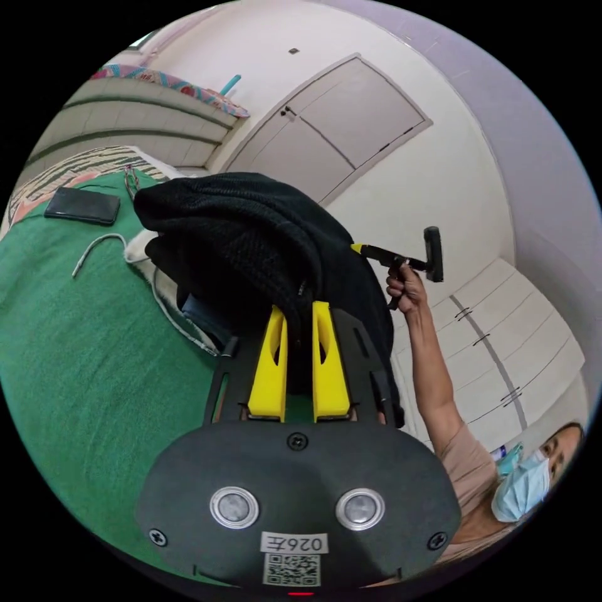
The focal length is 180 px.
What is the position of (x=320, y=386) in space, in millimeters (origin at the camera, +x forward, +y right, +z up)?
(71, 7, -34)

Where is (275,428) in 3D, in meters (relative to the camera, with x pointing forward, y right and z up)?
(0.050, -0.009, -0.040)

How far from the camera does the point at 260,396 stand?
0.07 meters

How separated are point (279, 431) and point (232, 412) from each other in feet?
0.08

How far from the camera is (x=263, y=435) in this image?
0.155 feet

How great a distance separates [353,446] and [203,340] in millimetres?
271

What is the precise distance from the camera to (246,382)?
0.233ft

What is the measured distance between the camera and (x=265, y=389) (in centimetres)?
6.9

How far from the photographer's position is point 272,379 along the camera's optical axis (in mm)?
73

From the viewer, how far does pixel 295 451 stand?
43 millimetres

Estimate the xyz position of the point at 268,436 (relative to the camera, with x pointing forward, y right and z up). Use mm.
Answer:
(47, -11, -42)

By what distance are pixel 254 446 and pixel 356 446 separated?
32 mm

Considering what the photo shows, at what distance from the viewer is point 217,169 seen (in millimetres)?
1570

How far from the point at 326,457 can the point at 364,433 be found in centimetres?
1.5

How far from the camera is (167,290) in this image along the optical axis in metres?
0.24

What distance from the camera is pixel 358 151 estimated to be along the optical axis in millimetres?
1448
